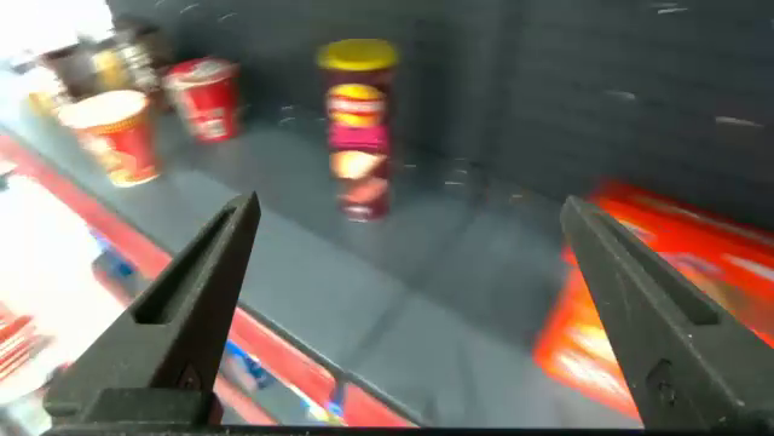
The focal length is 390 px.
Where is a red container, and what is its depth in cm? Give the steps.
Position in the image: (200, 82)
Opposite edges: (200, 58), (200, 139)
Size in the image = 139 - 58 = 81 px
True size ≈ 12.6 cm
Distance = focal length · true size / size in the image = 390 · 12.6 / 81 = 60.7 cm
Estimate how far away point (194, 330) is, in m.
0.078
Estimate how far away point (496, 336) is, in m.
0.377
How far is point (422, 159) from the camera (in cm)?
53.6
